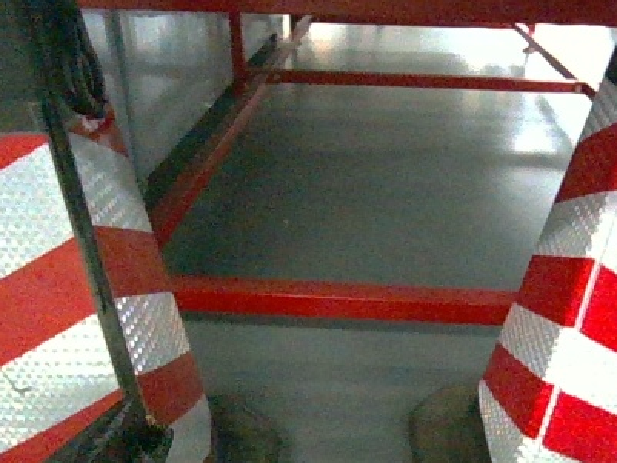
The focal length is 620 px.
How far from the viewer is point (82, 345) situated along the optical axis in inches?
18.00

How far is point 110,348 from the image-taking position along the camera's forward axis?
462 mm

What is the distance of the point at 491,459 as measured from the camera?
65.0 cm

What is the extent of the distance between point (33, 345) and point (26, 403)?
0.169ft

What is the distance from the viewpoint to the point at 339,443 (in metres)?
0.798

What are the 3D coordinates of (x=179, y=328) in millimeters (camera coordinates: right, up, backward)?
(-125, -95, -612)

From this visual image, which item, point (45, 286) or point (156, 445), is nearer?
point (156, 445)

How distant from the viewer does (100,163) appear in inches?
18.33

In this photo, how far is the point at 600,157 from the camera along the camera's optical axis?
509 mm

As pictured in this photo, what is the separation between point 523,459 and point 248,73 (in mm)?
1655

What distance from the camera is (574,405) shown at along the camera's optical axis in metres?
0.541

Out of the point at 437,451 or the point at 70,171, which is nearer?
the point at 70,171

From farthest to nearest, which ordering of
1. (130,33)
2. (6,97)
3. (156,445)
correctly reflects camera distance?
(130,33) → (6,97) → (156,445)

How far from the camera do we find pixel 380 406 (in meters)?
0.858

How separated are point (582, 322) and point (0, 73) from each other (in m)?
0.470

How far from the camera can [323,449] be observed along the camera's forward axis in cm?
79.1

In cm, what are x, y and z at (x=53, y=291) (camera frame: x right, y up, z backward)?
(-17.6, -4.2, -44.3)

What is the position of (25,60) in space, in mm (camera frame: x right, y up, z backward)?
(-169, 102, -397)

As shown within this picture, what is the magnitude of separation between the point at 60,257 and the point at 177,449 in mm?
223

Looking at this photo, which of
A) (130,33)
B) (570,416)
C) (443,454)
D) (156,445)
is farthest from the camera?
(130,33)

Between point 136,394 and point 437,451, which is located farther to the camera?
point 437,451

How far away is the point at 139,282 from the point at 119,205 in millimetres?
64

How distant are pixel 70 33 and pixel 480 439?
1.950 feet
